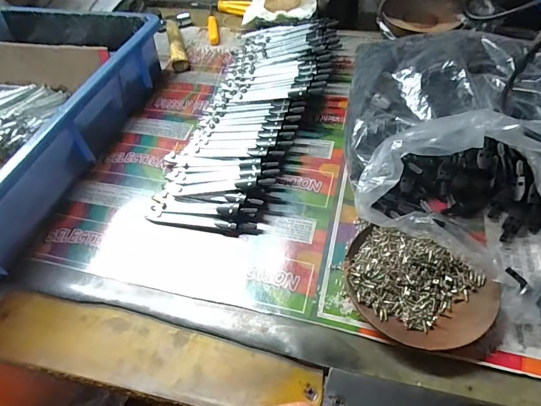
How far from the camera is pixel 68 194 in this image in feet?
1.29

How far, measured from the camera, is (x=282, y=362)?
271 millimetres

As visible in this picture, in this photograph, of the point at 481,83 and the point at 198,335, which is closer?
the point at 198,335

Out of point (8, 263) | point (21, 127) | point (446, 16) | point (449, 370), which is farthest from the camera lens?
point (446, 16)

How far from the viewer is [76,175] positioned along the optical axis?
398 millimetres

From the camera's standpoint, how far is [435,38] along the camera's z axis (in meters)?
0.42

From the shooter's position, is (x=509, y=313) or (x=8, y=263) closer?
(x=509, y=313)

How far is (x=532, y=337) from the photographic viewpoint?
270 mm

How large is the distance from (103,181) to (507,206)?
0.42m

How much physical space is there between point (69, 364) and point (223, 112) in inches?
11.89

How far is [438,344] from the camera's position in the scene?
25.9 cm

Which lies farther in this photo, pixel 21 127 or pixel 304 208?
pixel 21 127

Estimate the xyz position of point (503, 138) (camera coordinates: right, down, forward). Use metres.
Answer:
(0.202, -0.056, 0.310)

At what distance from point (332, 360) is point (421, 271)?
0.10 m

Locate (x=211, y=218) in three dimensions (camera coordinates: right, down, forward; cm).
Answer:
(-5.8, 1.6, 35.4)

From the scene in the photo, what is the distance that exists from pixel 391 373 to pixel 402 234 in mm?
112

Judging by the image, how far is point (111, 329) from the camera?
11.78 inches

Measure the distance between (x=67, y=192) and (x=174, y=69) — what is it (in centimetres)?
24.3

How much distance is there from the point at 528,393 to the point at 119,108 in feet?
1.60

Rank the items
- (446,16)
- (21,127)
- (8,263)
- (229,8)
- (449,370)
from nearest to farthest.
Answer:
1. (449,370)
2. (8,263)
3. (21,127)
4. (446,16)
5. (229,8)

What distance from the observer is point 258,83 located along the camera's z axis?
17.72 inches

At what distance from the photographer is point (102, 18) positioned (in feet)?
1.61

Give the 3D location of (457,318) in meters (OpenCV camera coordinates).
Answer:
(0.143, 0.088, 0.273)
